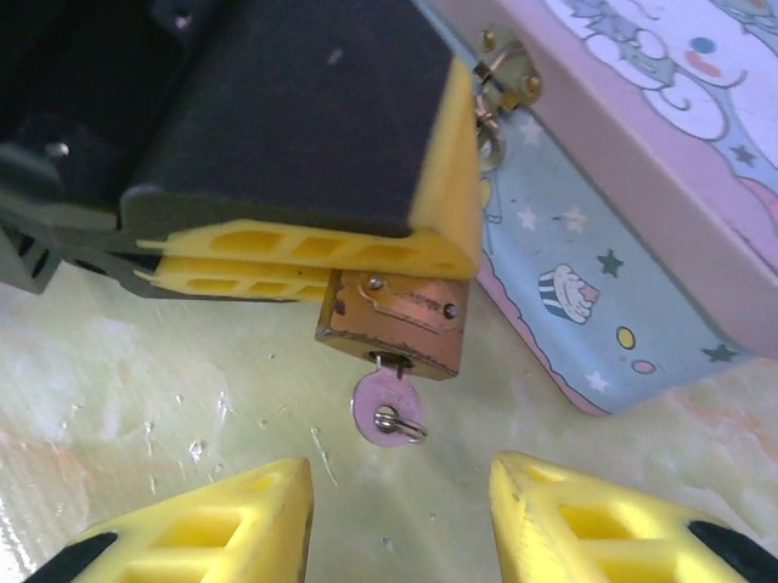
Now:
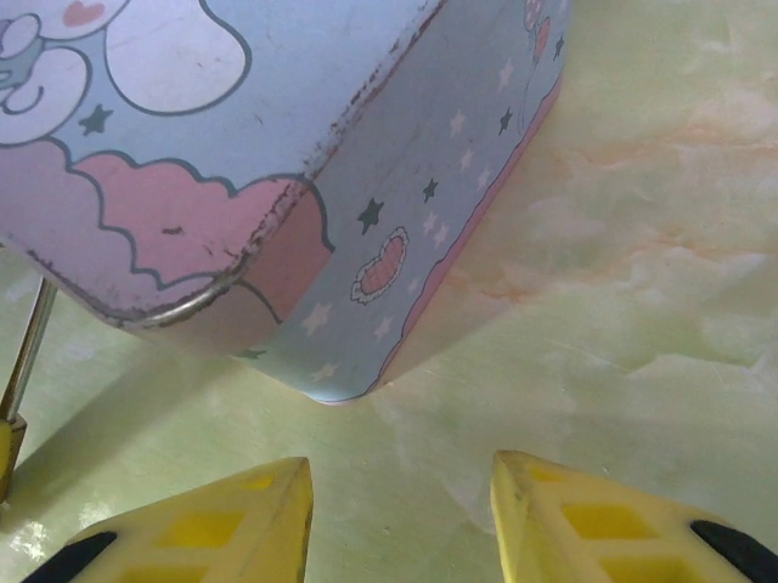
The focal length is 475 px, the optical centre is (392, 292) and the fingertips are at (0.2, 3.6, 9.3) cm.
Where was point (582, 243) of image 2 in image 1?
[700, 387]
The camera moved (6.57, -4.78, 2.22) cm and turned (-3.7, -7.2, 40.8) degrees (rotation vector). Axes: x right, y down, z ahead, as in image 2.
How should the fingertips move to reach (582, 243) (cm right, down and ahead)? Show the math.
Match in image 1: (700, 387)
Lens distortion: small
Corrected for the turn = (700, 387) rotated by (3.7, 7.2, -40.8) degrees = (765, 98)
Disparity in x = 765 - 582 = 183 px
Pixels from centre = 765 - 392 = 373 px
Depth = (focal length · move right - pixels from centre · move ahead) / disparity = (475 · 6.57 - 373 · 2.22) / 183 = (3120.75 - 828.06) / 183 = 2292.69 / 183 = 12.5 cm
Right of the camera = (x - centre x) · depth / focal length = (582 - 392) · 12.5 / 475 = 5.0 cm
Down from the camera = (y - centre y) · depth / focal length = (243 - 292) · 12.5 / 475 = -1.3 cm
Offset = (right, down, depth) - fingertips = (5.0, -1.3, 12.5) - (0.2, 3.6, 9.3) = (4.8, -4.9, 3.2) cm
If I closed now, would that point be between the fingertips? no
